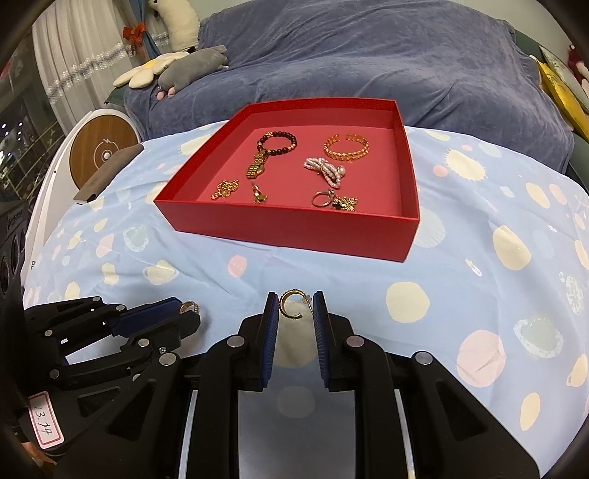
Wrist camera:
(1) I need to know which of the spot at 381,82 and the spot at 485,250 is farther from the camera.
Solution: spot at 381,82
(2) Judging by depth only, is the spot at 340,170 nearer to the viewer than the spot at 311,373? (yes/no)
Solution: no
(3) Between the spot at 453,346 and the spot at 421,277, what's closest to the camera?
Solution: spot at 453,346
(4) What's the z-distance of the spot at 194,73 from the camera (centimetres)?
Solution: 87.0
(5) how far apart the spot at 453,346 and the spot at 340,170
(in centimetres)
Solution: 19.9
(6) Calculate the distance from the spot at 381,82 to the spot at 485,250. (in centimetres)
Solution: 67.7
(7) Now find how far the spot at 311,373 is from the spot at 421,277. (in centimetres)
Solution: 10.9
